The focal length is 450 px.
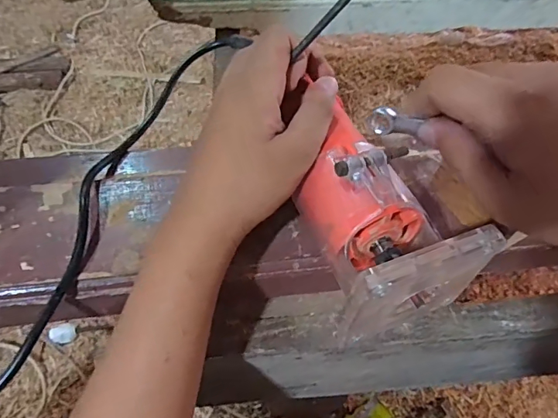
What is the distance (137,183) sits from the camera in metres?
0.348

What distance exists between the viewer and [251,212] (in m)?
0.268

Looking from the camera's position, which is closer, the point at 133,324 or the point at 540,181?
the point at 540,181

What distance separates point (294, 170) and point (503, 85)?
0.122m

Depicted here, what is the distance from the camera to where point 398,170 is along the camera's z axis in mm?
365

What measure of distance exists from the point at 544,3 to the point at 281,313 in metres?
0.535

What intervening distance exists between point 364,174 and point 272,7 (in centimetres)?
35.3

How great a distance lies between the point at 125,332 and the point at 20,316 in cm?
9.9

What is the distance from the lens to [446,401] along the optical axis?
31.28 inches

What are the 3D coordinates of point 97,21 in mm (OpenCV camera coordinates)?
(-541, -561, 1353)

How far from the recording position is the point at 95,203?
33.5 centimetres

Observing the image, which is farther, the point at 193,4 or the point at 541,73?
the point at 193,4

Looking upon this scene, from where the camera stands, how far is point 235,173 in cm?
26.0

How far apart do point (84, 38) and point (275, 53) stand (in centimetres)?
123.8

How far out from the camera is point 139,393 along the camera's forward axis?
25.8 centimetres

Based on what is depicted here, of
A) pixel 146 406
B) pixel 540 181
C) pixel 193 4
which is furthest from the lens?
pixel 193 4

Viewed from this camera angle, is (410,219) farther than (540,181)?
Yes

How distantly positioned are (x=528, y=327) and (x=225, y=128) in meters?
0.277

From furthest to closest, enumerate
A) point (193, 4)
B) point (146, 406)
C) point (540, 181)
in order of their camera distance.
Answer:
point (193, 4), point (146, 406), point (540, 181)

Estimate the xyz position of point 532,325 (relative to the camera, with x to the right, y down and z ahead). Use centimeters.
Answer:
(19.7, 9.1, 34.8)

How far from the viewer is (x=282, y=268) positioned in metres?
0.320

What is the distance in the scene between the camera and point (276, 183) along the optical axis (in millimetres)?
270

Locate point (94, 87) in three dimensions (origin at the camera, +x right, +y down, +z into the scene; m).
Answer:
(-0.479, -0.316, 1.180)
